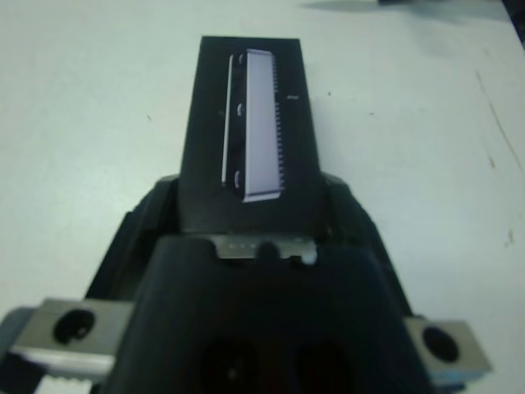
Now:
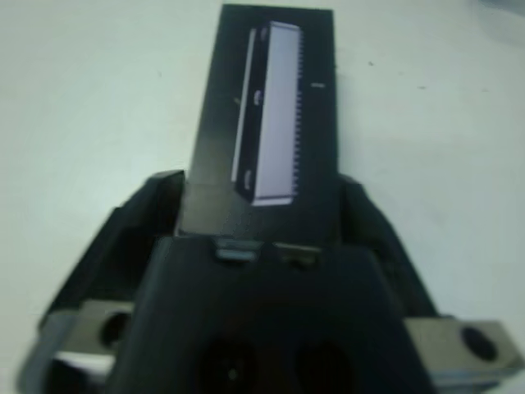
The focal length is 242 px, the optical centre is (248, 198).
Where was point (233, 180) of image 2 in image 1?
moved
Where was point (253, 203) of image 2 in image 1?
moved
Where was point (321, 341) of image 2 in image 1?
on the gripper
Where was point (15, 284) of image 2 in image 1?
hidden
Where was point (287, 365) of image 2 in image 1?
on the gripper
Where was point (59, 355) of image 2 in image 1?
on the gripper
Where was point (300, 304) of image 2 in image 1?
on the gripper
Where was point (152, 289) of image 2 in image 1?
on the gripper
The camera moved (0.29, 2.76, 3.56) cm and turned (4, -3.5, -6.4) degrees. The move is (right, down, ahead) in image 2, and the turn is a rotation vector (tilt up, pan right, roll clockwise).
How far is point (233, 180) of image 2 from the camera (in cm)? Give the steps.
In image 1: it moved, so can't triangulate
Depth ≈ 9.1 cm
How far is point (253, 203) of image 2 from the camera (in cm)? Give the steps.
In image 1: it moved, so can't triangulate
Depth ≈ 8.8 cm
